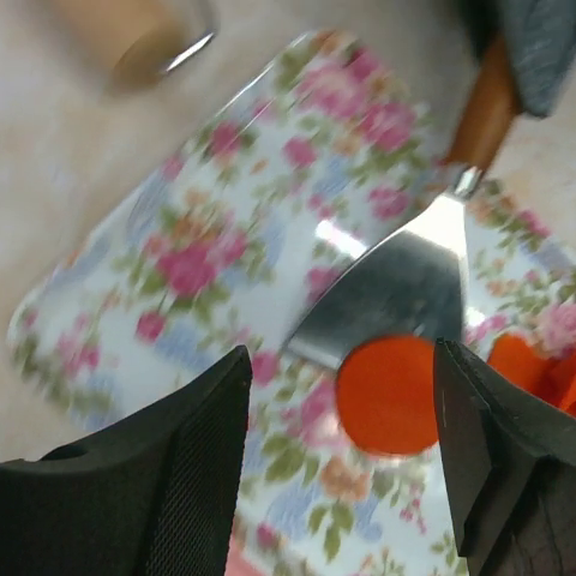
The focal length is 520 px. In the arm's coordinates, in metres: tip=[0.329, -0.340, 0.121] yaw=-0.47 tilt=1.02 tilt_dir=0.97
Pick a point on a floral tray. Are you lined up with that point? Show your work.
Floral tray: pixel (197, 273)
Spot straight below the gripper: (305, 356)
Offset right in the image ≈ -0.051 m
Offset up in the image ≈ 0.038 m
Image right, in the arm's axes = (cos(yaw), sin(yaw)) = (cos(-0.47), sin(-0.47)) = (0.892, -0.453)
Image up, in the arm's axes = (-sin(yaw), cos(yaw)) = (0.453, 0.892)
Move = offset right × image right + offset up × image up = -0.051 × (0.892, -0.453) + 0.038 × (0.453, 0.892) = (-0.028, 0.057) m
New position = tip + move = (0.329, -0.340) + (-0.028, 0.057) = (0.301, -0.283) m
Length of the move = √((-0.028)² + 0.057²) = 0.064 m
Lined up (within 0.02 m)? 0.064 ≥ 0.02, so no
